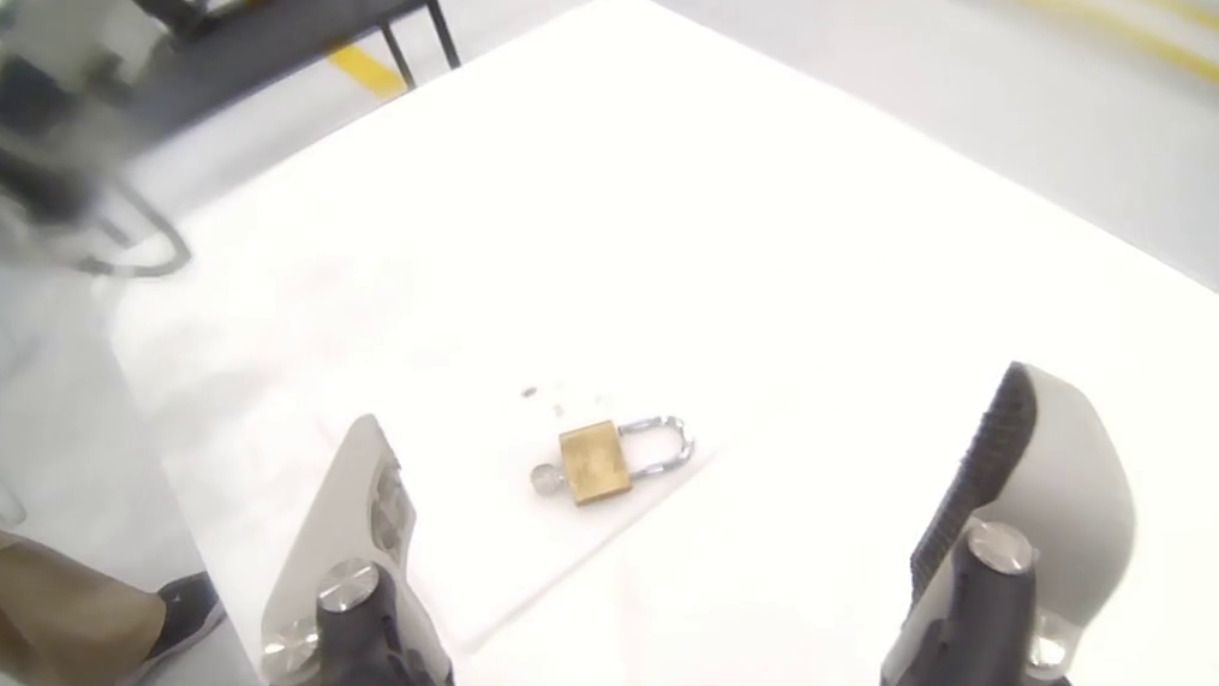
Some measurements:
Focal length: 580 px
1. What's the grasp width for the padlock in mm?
44
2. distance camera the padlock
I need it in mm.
335
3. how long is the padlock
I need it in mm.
97
